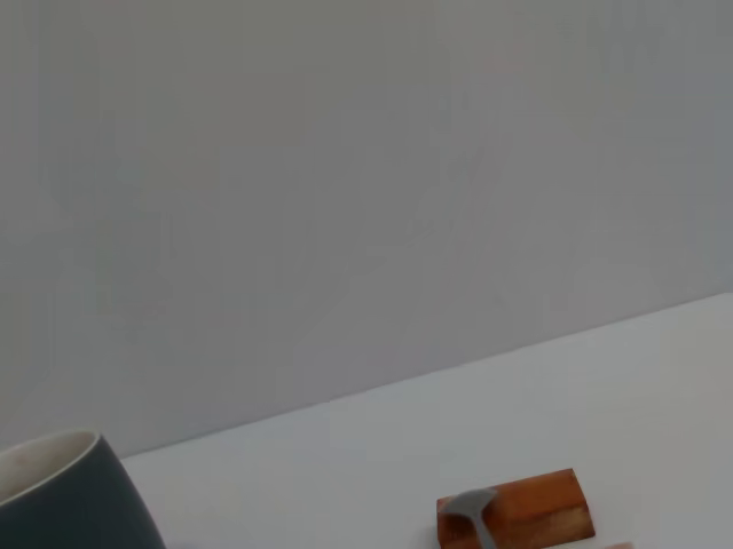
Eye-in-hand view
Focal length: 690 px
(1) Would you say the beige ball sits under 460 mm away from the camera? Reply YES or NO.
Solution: no beige ball visible
